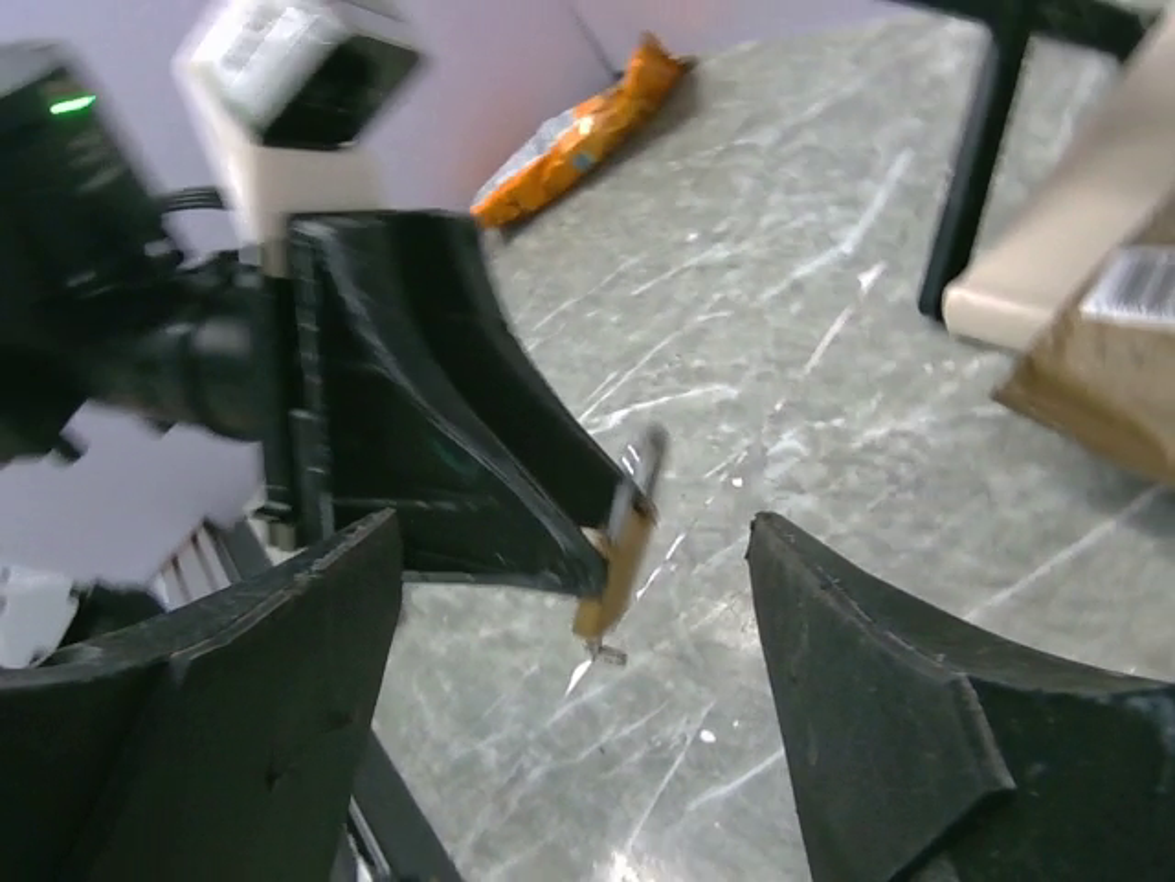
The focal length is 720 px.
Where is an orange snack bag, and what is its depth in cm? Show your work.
Position in the image: (581, 136)
Edge pixels: (560, 114), (601, 159)
Size in pixels = sqrt((601 - 560)^2 + (159 - 114)^2) = 61 px
True size ≈ 6.3 cm
Distance from the camera = focal length * true size / size in pixels = 720 * 6.3 / 61 = 74.4 cm
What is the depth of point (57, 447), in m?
0.259
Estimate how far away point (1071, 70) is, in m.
0.468
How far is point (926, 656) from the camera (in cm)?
7.6
